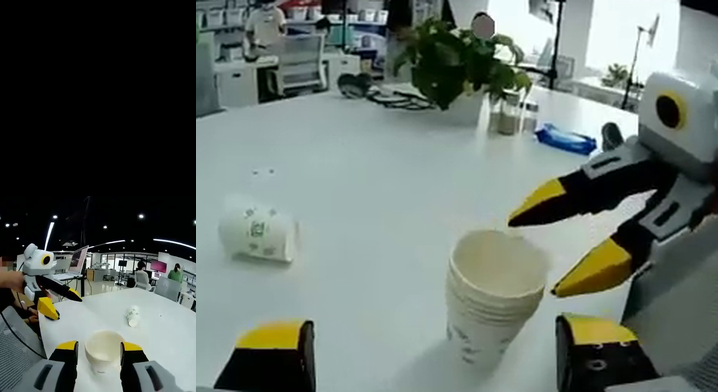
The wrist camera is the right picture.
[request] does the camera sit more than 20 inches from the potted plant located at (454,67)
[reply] Yes
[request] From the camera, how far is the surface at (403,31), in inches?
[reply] 60.6 inches
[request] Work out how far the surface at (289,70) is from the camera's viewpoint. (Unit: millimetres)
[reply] 2498 millimetres
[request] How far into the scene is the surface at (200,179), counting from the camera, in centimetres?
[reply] 44.9 centimetres
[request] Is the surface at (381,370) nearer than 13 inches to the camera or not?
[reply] Yes
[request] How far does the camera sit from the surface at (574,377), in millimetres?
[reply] 70 millimetres
